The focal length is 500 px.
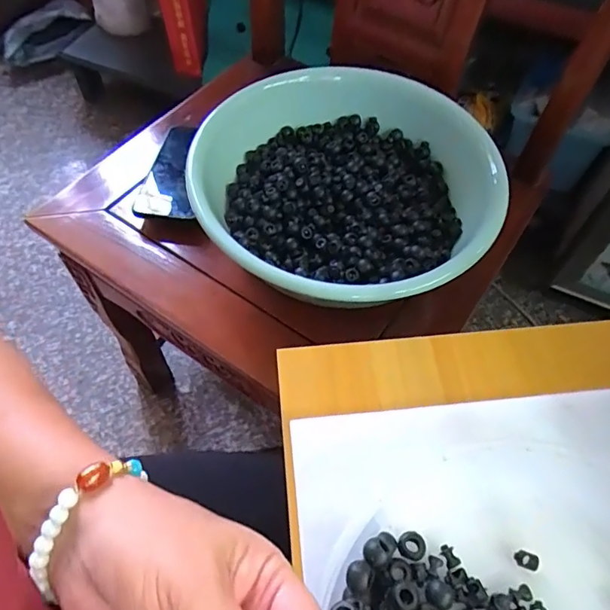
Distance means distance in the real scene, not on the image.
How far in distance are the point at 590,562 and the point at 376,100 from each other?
0.519 metres

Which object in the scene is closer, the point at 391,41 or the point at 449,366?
the point at 449,366

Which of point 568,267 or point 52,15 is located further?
point 52,15

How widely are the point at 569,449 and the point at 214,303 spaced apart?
348 millimetres

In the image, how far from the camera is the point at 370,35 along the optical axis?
0.677 meters

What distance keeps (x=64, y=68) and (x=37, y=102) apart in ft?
0.471

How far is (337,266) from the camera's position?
48.5cm

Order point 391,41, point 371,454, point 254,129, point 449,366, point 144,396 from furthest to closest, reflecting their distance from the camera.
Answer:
1. point 144,396
2. point 391,41
3. point 254,129
4. point 449,366
5. point 371,454

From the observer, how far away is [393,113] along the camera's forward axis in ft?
2.033

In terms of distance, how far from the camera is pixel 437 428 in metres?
0.331

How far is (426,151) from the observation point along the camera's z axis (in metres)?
0.610

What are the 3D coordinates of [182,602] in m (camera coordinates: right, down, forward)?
(-0.045, 0.110, 0.183)

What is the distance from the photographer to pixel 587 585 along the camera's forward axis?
28.8cm

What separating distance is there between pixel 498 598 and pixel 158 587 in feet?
0.640

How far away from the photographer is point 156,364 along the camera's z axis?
0.952 metres

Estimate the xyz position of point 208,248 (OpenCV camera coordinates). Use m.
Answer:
(-0.109, -0.064, 0.560)

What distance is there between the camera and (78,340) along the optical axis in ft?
3.279

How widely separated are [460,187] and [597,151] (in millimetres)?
677

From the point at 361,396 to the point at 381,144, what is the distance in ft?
1.228

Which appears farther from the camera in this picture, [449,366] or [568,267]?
[568,267]

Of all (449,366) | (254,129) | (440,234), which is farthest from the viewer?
(254,129)

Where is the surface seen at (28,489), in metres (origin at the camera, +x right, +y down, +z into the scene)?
(-0.126, 0.084, 0.228)

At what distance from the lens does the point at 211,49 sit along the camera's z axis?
1.368 m
